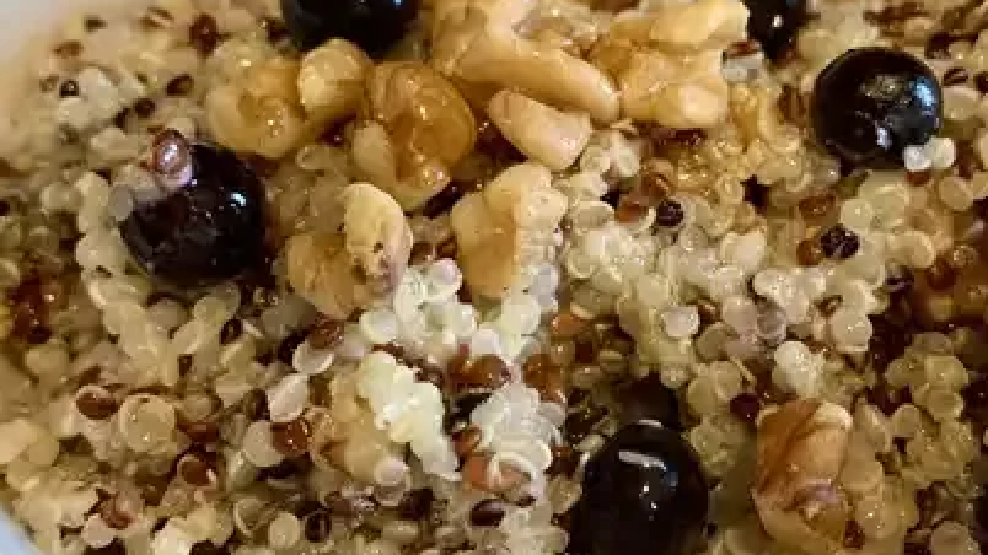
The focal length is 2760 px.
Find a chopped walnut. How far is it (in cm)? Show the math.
Position in the image: (517, 55)
Opposite edges: (443, 13), (618, 109)
Span in pixels = √((618 − 443)² + (109 − 13)²) = 200 px
Physical span ≈ 1.9 cm
Distance = focal length × physical span / span in pixels = 2760 × 1.9 / 200 = 26.2 cm
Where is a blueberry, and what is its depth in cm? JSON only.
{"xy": [642, 502], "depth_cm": 24.6}
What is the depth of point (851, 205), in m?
0.264
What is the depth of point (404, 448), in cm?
24.8
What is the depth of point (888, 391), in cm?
26.0
